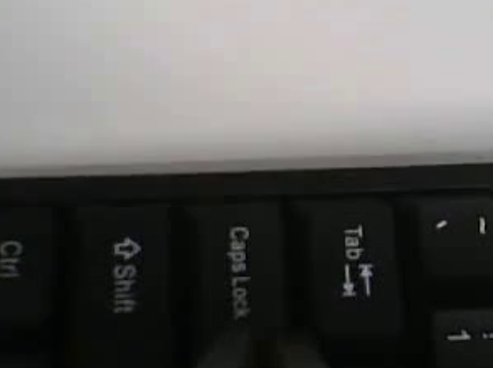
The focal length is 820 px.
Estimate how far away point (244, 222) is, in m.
0.136
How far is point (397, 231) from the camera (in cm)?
13.8
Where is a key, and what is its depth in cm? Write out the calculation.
Pixel: (5, 246)
Edge pixels: (4, 209), (4, 330)
Size in the image = 330 - 209 = 121 px
True size ~ 2.0 cm
Distance from the camera = focal length * true size / size in the image = 820 * 2.0 / 121 = 13.6 cm
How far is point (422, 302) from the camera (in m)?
0.134
